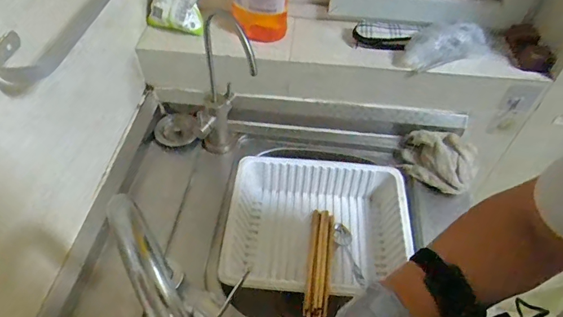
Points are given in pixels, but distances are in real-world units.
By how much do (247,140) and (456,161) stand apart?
14.93 inches

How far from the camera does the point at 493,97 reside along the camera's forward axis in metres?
0.699

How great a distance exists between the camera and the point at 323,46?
2.240ft

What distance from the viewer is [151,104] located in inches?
29.87

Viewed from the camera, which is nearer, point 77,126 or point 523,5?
point 77,126

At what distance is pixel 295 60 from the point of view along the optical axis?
2.241 ft

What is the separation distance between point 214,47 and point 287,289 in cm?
41.3

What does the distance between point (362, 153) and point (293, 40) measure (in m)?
0.248

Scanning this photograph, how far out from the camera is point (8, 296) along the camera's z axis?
432mm

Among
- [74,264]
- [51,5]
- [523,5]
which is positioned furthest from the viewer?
[523,5]

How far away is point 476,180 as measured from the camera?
2.164 ft

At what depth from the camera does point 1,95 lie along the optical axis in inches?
15.34

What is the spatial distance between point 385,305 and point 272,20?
500mm

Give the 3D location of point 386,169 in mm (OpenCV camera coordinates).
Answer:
(192, 20, 726)

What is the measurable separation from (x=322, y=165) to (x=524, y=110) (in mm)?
371

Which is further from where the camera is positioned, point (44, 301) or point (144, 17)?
point (144, 17)

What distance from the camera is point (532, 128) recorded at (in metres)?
0.742

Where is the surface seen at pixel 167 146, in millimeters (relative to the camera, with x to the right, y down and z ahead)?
(-209, -21, 724)

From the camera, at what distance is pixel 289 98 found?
74.4 centimetres

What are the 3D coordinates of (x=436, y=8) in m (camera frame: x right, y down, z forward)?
(0.267, -0.258, 0.682)

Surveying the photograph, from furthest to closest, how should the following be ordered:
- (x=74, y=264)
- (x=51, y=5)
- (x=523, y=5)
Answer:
(x=523, y=5), (x=74, y=264), (x=51, y=5)

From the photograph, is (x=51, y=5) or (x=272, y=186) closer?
(x=51, y=5)

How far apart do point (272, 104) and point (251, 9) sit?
0.568ft
